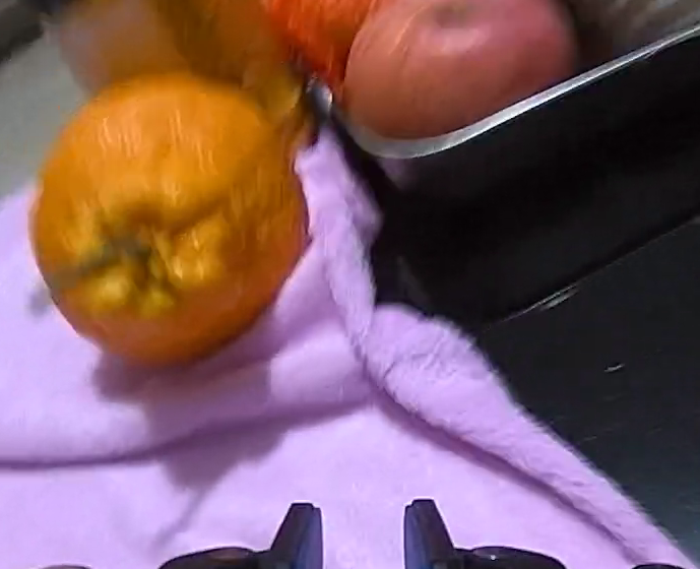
Input: whether pixel (556, 81) is farther from the viewer than pixel (681, 445)
A: Yes
B: No
Output: A
Input: Could you estimate how far pixel (479, 238) is from the camera?
A: 16.0 centimetres
B: 26.3 centimetres
Output: B
Input: Who is nearer to the camera, pixel (20, 69) or pixel (271, 487)?
A: pixel (271, 487)
B: pixel (20, 69)
Output: A
Input: How far does pixel (479, 238) sit from pixel (271, 487)?
A: 6.0 centimetres
B: 11.1 centimetres
Output: B
